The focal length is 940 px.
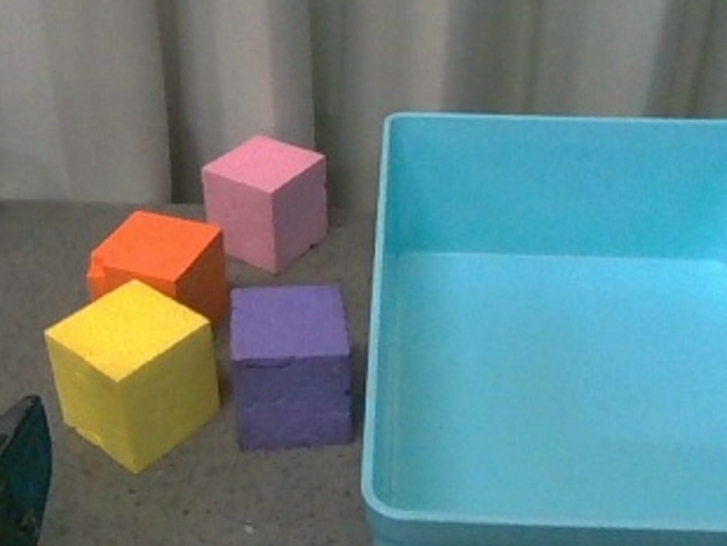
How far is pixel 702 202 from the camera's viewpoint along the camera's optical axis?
61.1 centimetres

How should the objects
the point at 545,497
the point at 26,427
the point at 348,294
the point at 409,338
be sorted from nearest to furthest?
1. the point at 26,427
2. the point at 545,497
3. the point at 409,338
4. the point at 348,294

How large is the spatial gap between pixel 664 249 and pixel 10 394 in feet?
1.39

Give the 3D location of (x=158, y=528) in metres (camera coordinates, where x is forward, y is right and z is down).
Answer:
(0.439, -0.095, 0.118)

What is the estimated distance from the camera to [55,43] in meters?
0.63

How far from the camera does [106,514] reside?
0.45m

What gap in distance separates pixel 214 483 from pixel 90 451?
0.229ft

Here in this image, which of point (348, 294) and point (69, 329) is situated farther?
point (348, 294)

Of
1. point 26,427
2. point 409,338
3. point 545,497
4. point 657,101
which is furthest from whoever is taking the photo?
point 657,101

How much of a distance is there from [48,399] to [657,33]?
0.45 meters

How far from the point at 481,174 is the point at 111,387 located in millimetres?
287

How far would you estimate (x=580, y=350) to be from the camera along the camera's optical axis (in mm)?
550

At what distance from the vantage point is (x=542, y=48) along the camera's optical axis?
68.0 cm

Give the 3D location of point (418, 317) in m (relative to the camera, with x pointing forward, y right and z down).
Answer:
(0.577, 0.033, 0.027)

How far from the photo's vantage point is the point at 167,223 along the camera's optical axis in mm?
549

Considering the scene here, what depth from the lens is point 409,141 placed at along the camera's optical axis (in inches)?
23.67

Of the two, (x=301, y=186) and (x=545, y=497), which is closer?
(x=545, y=497)

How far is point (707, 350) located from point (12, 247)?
0.46 meters

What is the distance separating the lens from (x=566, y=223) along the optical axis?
62.7 centimetres

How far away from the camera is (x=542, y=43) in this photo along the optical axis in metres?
0.68

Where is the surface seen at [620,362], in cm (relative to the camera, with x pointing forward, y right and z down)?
(54.0, 14.6, 5.0)

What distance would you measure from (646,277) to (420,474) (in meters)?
0.24
